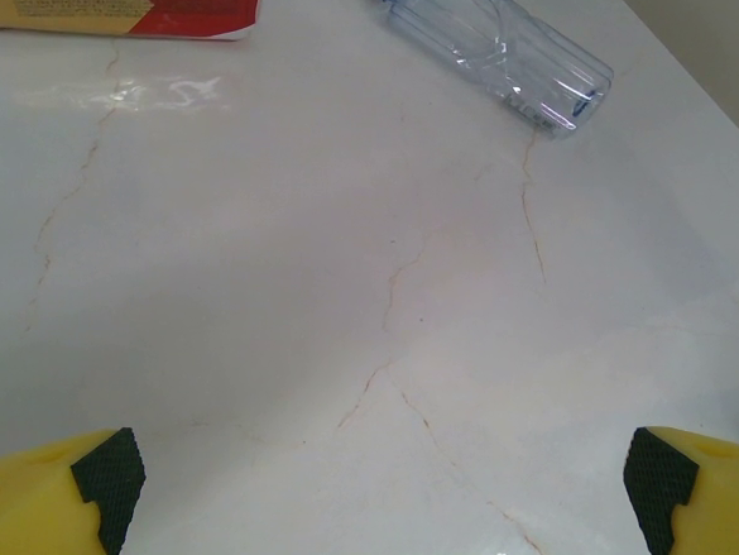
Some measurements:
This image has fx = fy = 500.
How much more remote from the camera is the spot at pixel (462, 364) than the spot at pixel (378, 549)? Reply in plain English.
Around 4.9 cm deeper.

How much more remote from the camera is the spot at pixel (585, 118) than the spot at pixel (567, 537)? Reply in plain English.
Around 9.3 cm deeper.

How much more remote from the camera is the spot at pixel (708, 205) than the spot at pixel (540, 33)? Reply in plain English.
Around 7.3 cm deeper.

